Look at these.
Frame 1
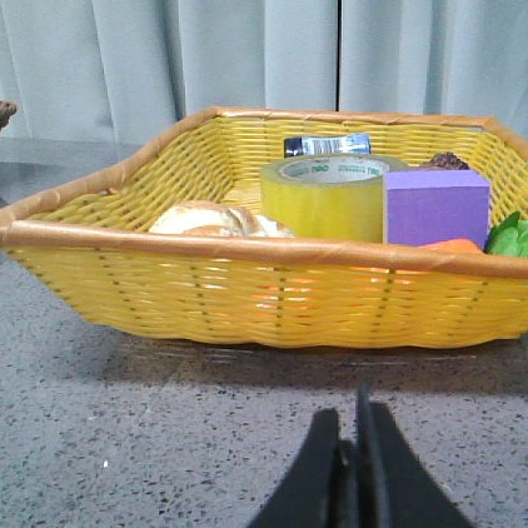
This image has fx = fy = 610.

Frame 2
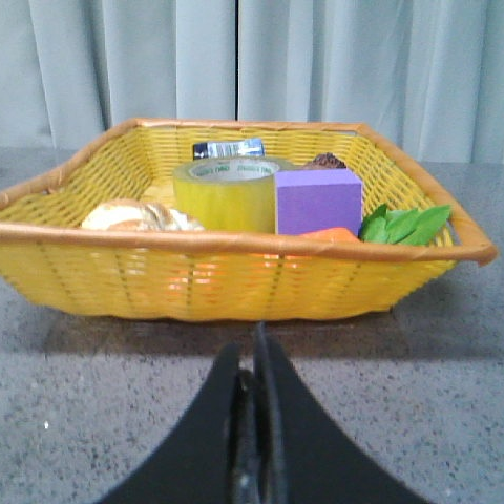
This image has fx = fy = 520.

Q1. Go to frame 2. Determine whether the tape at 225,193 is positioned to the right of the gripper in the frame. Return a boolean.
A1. False

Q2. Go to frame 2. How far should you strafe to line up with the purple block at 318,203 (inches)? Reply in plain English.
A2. Maybe 2 inches to the right.

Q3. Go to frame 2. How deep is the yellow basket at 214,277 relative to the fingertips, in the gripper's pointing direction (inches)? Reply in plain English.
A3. 6 inches forward.

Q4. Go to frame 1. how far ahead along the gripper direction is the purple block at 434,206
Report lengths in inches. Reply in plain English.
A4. 10 inches in the pointing direction.

